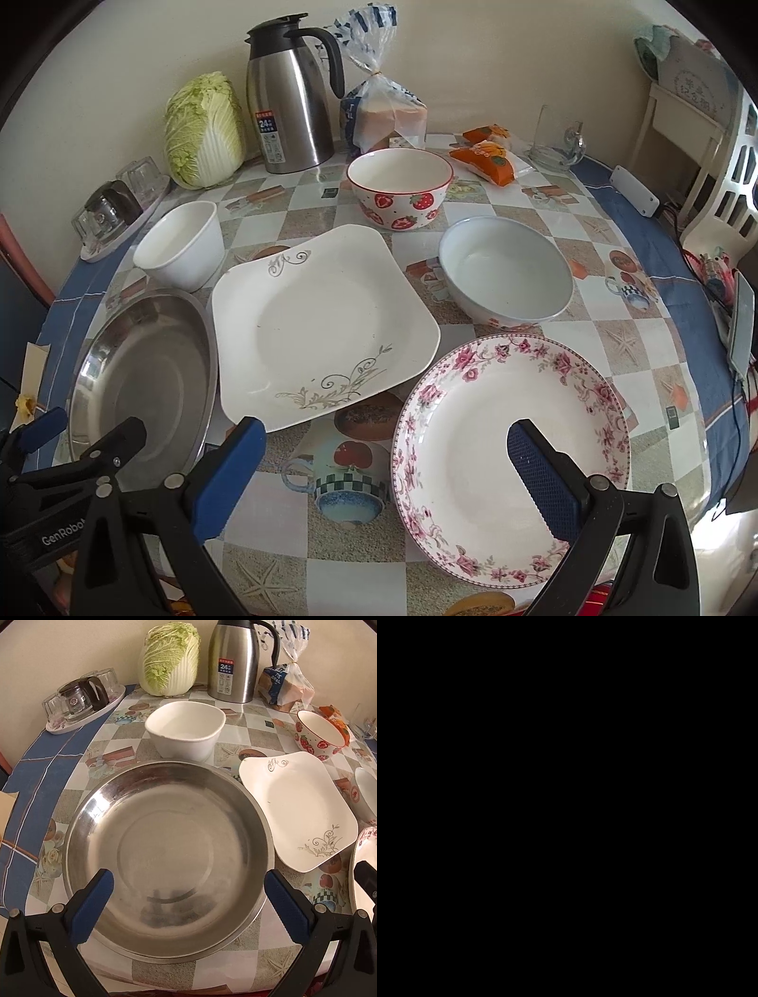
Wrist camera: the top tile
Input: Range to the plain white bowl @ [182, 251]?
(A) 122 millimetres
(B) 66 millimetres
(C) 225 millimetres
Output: C
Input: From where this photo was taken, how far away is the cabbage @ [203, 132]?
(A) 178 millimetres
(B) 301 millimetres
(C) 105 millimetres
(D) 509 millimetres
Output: B
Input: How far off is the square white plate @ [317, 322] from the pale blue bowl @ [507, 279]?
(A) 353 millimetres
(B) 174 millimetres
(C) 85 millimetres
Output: B
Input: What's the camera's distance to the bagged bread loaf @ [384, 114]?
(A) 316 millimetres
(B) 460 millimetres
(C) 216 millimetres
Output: A
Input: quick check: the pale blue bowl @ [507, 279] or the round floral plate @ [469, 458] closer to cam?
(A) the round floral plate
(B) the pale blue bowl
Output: A
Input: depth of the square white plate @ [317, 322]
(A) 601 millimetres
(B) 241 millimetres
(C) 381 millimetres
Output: B
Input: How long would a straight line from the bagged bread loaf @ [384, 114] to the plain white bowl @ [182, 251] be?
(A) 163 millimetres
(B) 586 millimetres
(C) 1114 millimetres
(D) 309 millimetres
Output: D
